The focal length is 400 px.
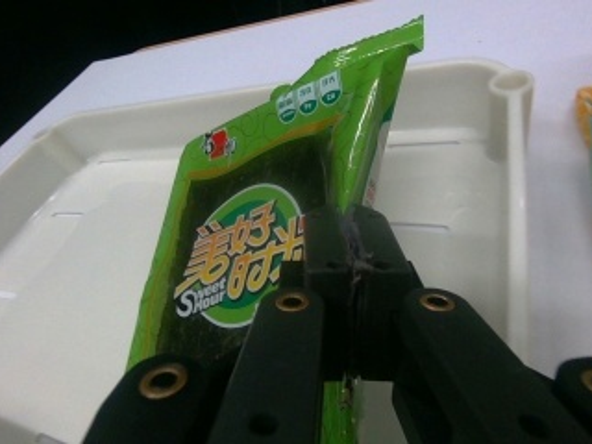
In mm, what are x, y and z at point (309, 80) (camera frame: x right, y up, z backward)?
(4, 43, -123)

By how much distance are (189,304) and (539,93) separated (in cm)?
20.1

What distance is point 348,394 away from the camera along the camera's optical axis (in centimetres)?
8.1

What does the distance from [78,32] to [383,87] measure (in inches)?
50.45

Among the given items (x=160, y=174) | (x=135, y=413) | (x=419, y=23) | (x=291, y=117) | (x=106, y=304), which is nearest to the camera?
(x=135, y=413)

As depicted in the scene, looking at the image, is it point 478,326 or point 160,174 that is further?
point 160,174

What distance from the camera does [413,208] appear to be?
0.181 metres

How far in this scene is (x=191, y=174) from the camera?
0.175 meters

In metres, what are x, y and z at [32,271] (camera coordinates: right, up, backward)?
(-0.164, -0.031, -0.251)

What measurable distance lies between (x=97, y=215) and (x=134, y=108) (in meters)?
0.077

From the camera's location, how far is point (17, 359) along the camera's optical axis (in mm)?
203

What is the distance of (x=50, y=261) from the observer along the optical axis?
0.251m

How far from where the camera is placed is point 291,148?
128 millimetres

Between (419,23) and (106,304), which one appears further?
(106,304)

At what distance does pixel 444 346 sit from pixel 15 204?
315mm

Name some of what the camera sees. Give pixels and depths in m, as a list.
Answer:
- packet (243,241): 0.127 m
- tray (49,278): 0.240 m

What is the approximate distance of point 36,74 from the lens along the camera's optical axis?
100.4 cm

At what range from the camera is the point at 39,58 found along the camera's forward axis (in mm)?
1013
